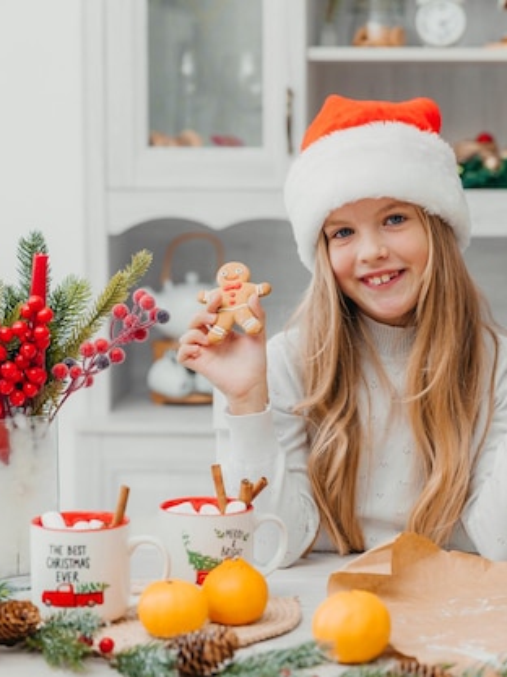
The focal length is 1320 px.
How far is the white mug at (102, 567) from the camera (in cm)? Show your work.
Edge pixels: (29, 566), (170, 566)
Real size ≈ 13.0 cm
Size in the image = 170 - 29 = 141 px
Depth = focal length · real size / size in the image = 1320 · 13.0 / 141 = 121.7 cm
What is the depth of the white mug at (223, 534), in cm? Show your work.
Edge pixels: (161, 540), (288, 540)
Real size ≈ 12.6 cm
Size in the image = 288 - 161 = 127 px
Depth = focal length · real size / size in the image = 1320 · 12.6 / 127 = 131.0 cm
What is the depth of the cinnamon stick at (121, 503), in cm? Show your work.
Edge pixels: (125, 484), (115, 527)
Real size ≈ 4.1 cm
Size in the image = √((125 - 115)² + (527 - 484)²) = 44 px
Depth = focal length · real size / size in the image = 1320 · 4.1 / 44 = 123.0 cm
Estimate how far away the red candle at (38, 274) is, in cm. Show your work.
Edge pixels: (41, 253), (37, 299)
Real size ≈ 4.7 cm
Size in the image = √((41 - 37)² + (299 - 253)²) = 46 px
Depth = focal length · real size / size in the image = 1320 · 4.7 / 46 = 134.9 cm
